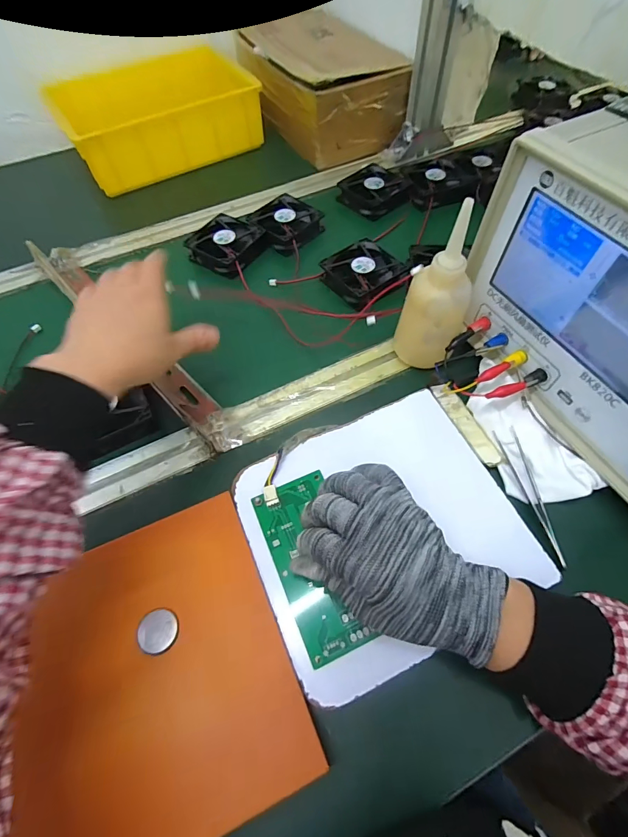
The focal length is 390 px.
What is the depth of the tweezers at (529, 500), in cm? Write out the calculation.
Edge pixels: (494, 432), (565, 569)
Physical size across the view ≈ 13.3 cm
Apparent size = √((565 - 494)² + (569 - 432)²) = 154 px
Depth = focal length · physical size / apparent size = 390 · 13.3 / 154 = 33.7 cm
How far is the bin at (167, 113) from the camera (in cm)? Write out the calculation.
Edge pixels: (64, 134), (260, 83)
Physical size across the view ≈ 32.5 cm
Apparent size = √((260 - 64)² + (134 - 83)²) = 203 px
Depth = focal length · physical size / apparent size = 390 · 32.5 / 203 = 62.4 cm
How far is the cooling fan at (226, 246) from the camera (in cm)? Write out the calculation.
Edge pixels: (201, 267), (251, 222)
Physical size across the view ≈ 8.9 cm
Apparent size = √((251 - 201)² + (267 - 222)²) = 67 px
Depth = focal length · physical size / apparent size = 390 · 8.9 / 67 = 51.8 cm
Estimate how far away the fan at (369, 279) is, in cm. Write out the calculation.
Edge pixels: (333, 292), (386, 251)
Physical size across the view ≈ 8.4 cm
Apparent size = √((386 - 333)² + (292 - 251)²) = 67 px
Depth = focal length · physical size / apparent size = 390 · 8.4 / 67 = 48.9 cm
